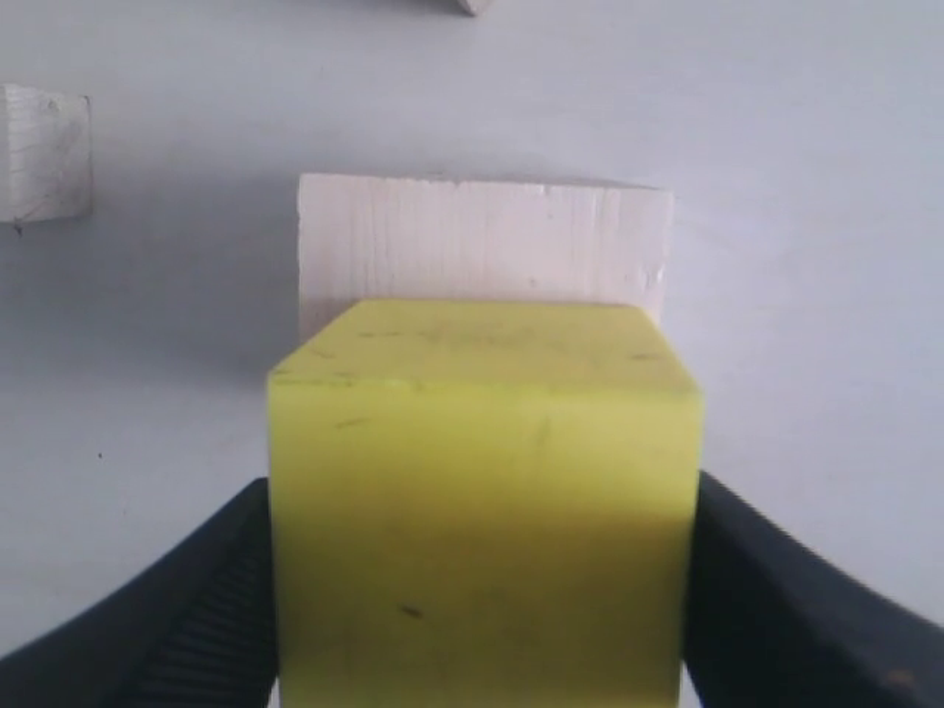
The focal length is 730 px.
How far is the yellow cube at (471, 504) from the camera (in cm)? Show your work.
Physical size ≈ 5.5 cm
Edge pixels: (272, 504), (693, 504)
Size in the image = 693 - 272 = 421 px
Depth = focal length × physical size / size in the image = 730 × 5.5 / 421 = 9.5 cm
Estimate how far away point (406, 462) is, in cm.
9.4
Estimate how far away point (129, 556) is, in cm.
27.8
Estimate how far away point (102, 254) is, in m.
0.25
